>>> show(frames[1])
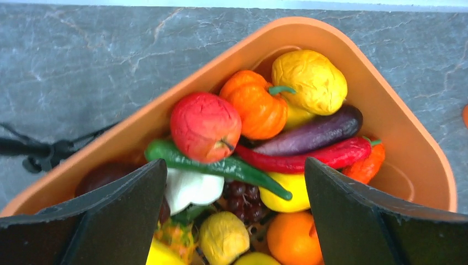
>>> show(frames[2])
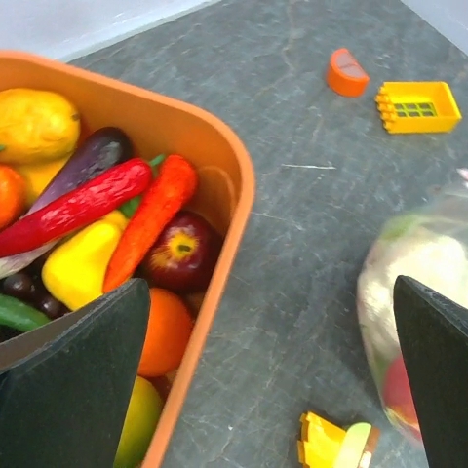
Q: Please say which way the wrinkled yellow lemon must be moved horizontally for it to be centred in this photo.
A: Right.
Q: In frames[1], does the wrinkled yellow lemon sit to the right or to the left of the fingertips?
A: Right.
